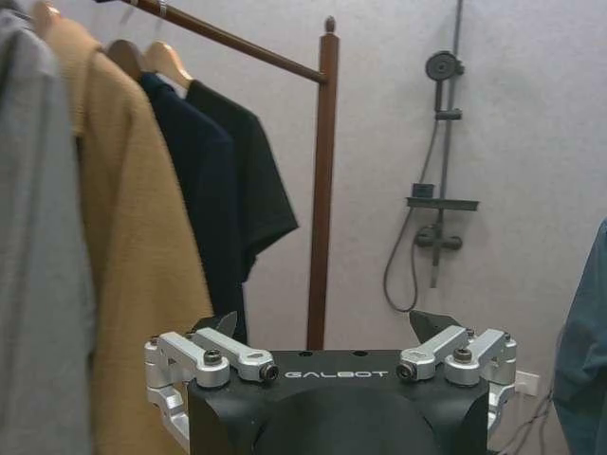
0.6 m: is the grey garment at (x=38, y=266) farther than that from the camera?
no
Find the difference in distance from the camera, point (x=266, y=260) versus point (x=554, y=35). [meters] A rough figure will do. Use a full sentence.
Compared with point (x=554, y=35), point (x=266, y=260) is farther from the lens by 0.5 m.
how far away is point (x=375, y=113) from the camera in this shot
[meters] A rough figure will do. Use a full sentence.
The picture puts point (x=375, y=113) at a depth of 1.7 m.
